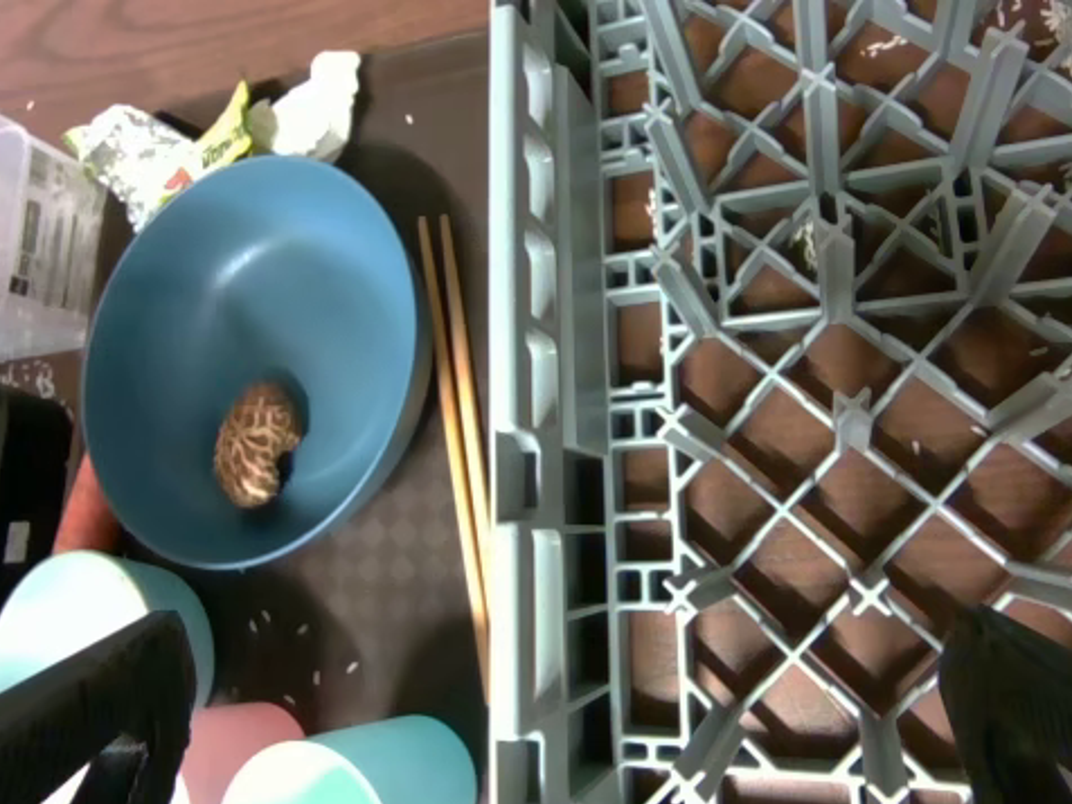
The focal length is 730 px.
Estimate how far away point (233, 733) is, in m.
0.363
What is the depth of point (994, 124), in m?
0.251
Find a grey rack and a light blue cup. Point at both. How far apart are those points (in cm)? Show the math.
Grey rack: at (573, 415), depth ≈ 28.0 cm
Light blue cup: at (388, 764), depth ≈ 26.7 cm
Gap across the image ≈ 14.5 cm
Depth gap = 28.0 - 26.7 = 1.3 cm
Straight-line distance = sqrt(gap across the image^2 + depth gap^2) = sqrt(14.5^2 + 1.3^2) = 14.6 cm
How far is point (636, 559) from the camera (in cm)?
30.4
